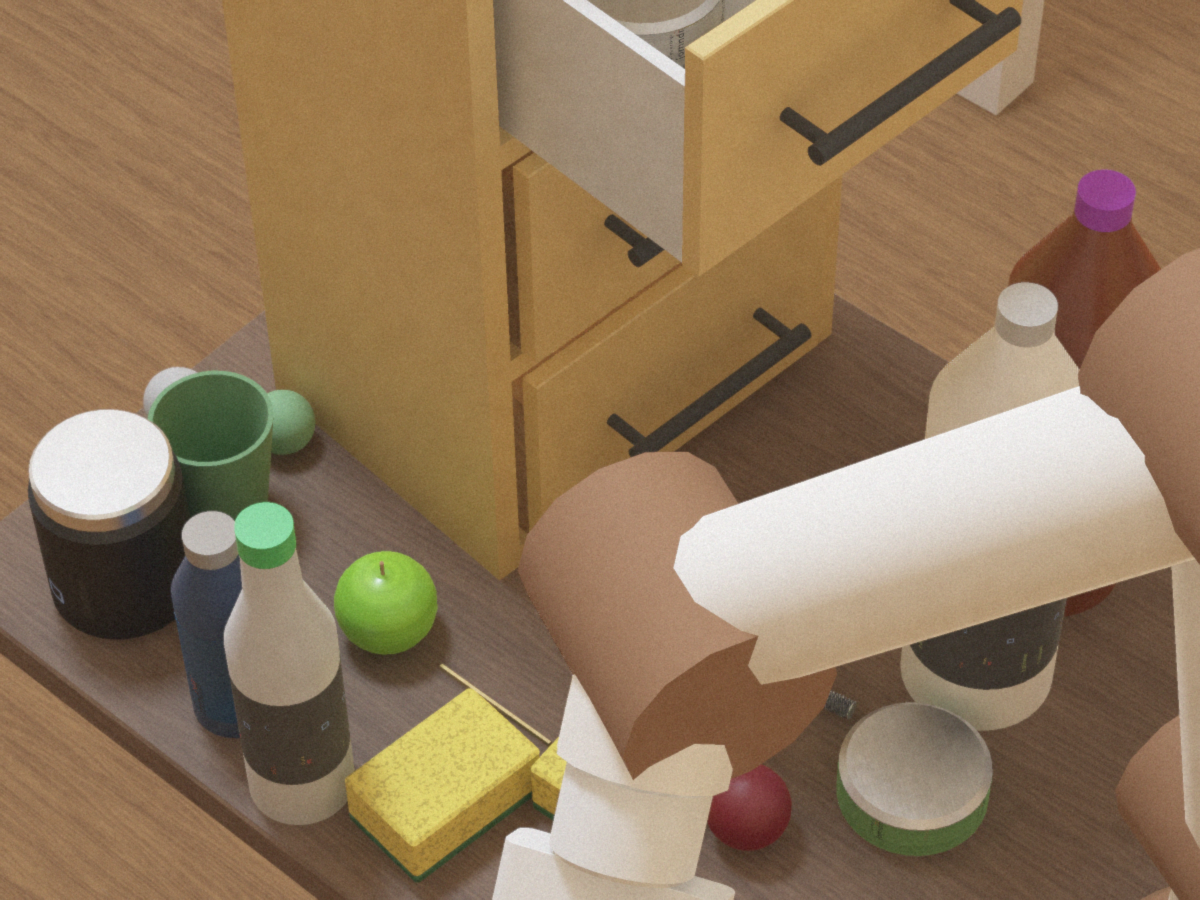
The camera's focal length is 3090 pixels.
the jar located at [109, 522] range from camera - 173 centimeters
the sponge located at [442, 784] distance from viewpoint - 170 centimeters
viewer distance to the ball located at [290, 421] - 187 centimeters
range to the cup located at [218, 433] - 186 centimeters
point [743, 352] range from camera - 186 centimeters
